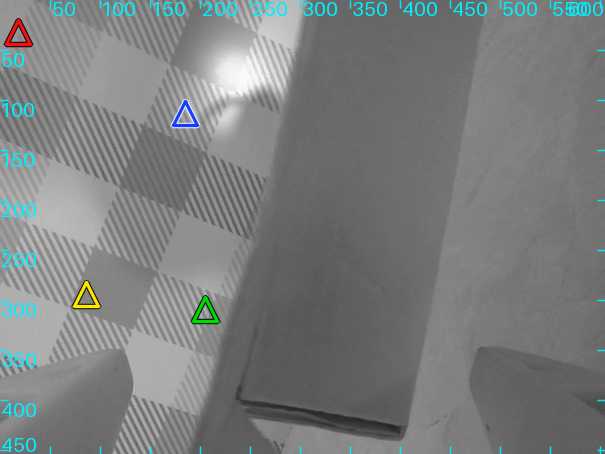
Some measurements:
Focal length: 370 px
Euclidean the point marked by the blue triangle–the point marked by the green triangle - 26.8 cm
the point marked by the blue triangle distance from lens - 49.5 cm
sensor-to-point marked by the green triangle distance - 51.8 cm
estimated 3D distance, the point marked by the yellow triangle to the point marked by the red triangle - 34.2 cm
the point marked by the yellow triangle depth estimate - 49.6 cm
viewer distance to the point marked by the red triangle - 46.1 cm
